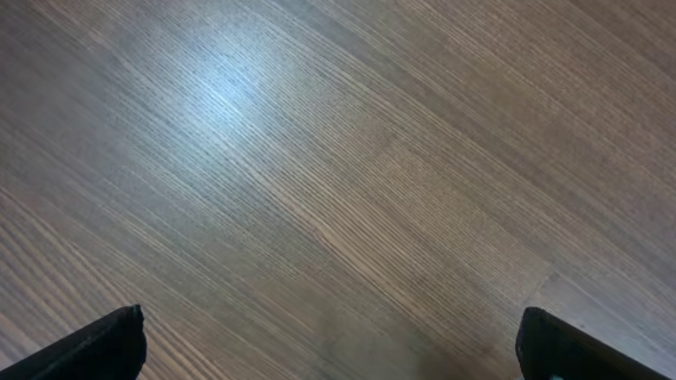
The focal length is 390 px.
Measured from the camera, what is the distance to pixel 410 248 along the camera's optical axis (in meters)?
0.303

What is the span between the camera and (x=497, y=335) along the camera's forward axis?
30.2cm

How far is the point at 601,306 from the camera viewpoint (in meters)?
0.308

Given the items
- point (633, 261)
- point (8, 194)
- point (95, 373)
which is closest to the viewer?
point (95, 373)

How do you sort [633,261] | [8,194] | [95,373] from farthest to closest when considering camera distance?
[633,261], [8,194], [95,373]

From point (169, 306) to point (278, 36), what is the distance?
0.226 meters

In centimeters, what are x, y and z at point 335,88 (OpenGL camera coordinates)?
(-0.2, 8.0, -30.7)

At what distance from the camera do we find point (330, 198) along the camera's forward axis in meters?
0.301

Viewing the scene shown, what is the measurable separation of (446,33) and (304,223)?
19.1 centimetres

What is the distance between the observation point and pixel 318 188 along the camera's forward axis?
30.1 cm

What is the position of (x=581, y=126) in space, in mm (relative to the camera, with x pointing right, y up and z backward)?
(199, 52, -316)

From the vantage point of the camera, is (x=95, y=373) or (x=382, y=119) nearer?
(x=95, y=373)

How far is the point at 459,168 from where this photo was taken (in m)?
0.308

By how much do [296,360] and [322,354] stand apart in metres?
0.020

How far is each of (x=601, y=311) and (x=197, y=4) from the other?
405 mm

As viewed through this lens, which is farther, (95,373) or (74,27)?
(74,27)

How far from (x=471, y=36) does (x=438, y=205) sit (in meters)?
0.141

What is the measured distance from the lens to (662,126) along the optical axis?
1.047 ft

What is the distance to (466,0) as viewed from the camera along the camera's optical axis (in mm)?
317

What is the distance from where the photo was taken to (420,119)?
1.014ft

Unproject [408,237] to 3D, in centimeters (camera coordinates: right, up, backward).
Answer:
(5.5, -3.7, -30.3)

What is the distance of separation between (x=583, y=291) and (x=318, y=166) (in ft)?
0.765
